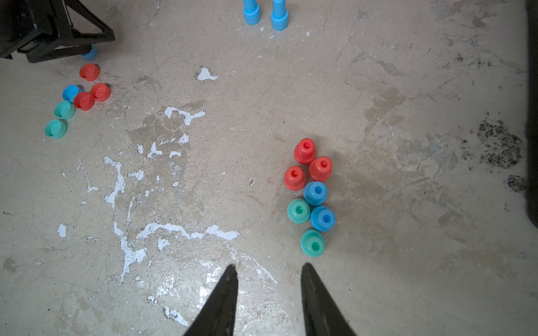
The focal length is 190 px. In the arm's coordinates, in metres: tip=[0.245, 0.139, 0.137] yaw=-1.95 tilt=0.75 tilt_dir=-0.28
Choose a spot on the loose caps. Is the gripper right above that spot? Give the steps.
Loose caps: pixel (83, 101)
Going straight down, the gripper lands at: (278, 248)
Gap right in the picture ≈ -0.295 m
Gap up in the picture ≈ 0.190 m
Picture right, in the arm's axes = (cos(yaw), sin(yaw)) = (cos(-1.95), sin(-1.95)) = (-0.370, -0.929)
Picture up, in the arm's axes = (-sin(yaw), cos(yaw)) = (0.929, -0.370)
Move = gap right × picture right + gap up × picture up = -0.295 × (-0.370, -0.929) + 0.190 × (0.929, -0.370) = (0.286, 0.204) m
Target = tip + move = (0.245, 0.139) + (0.286, 0.204) = (0.531, 0.343) m
Length of the move = √(0.286² + 0.204²) = 0.351 m
Lined up (within 0.02 m)? 0.351 ≥ 0.02, so no
